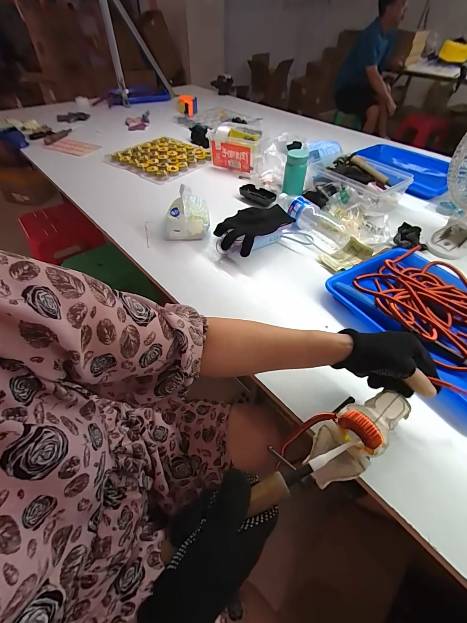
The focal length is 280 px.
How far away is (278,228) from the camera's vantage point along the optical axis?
637mm

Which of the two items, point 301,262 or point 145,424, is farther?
point 301,262

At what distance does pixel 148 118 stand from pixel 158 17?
1224 millimetres

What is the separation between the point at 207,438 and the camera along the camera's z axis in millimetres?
488

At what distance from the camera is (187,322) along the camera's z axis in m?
0.320

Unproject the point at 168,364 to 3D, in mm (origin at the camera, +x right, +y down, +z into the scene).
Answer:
(-74, 61, 320)

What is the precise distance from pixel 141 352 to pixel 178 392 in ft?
0.316

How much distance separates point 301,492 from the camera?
791 mm

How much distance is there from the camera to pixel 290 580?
665mm

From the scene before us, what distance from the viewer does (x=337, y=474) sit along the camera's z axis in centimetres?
27.6

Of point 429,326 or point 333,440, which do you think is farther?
point 429,326

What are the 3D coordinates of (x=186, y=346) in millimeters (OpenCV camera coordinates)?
(-50, 37, 303)

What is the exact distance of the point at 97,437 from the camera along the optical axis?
0.891 ft

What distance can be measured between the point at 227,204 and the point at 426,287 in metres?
0.563

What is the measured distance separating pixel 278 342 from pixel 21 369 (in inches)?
10.28

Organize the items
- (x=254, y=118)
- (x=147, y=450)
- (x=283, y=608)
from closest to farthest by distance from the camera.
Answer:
(x=147, y=450), (x=283, y=608), (x=254, y=118)

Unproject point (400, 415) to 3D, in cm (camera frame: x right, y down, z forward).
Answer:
(19.6, 12.2, 32.8)

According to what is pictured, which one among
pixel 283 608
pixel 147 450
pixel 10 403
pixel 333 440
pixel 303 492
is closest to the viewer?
pixel 10 403

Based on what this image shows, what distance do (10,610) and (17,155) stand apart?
1.261 m

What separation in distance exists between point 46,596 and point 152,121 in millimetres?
1517

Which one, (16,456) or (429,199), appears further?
(429,199)

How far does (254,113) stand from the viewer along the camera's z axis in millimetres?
1416

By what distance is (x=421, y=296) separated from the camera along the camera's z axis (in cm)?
53.6
